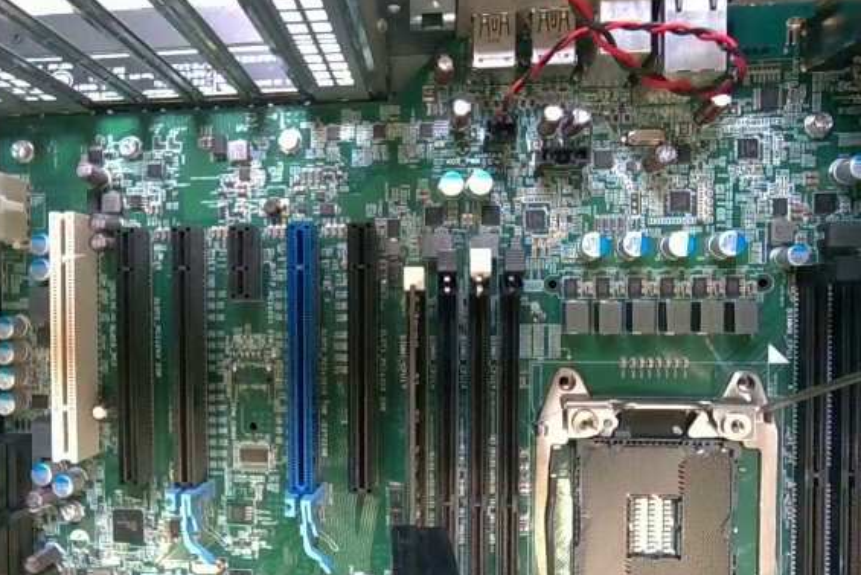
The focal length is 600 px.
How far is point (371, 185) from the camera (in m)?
0.21
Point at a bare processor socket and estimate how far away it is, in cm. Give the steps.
Location: (656, 517)
Edge pixels: (535, 503), (776, 507)
Apparent size = sqrt((776 - 535)^2 + (507 - 503)^2) = 241 px
True size: about 7.7 cm
Distance = focal length * true size / apparent size = 600 * 7.7 / 241 = 19.2 cm
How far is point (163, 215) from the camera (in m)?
0.21
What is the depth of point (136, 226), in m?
0.21
